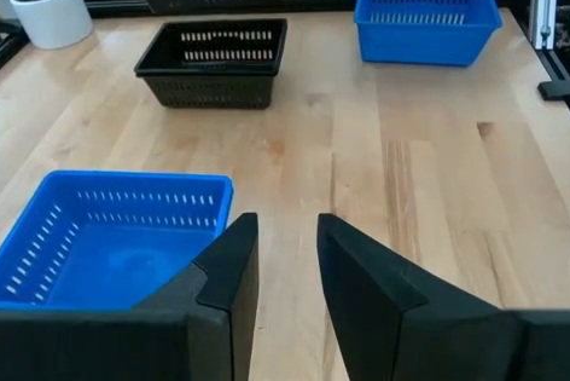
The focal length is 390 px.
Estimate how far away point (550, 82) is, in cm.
41.6
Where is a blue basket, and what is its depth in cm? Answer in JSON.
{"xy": [408, 29], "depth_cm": 44.0}
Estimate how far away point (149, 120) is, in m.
0.458
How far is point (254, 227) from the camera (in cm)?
9.6
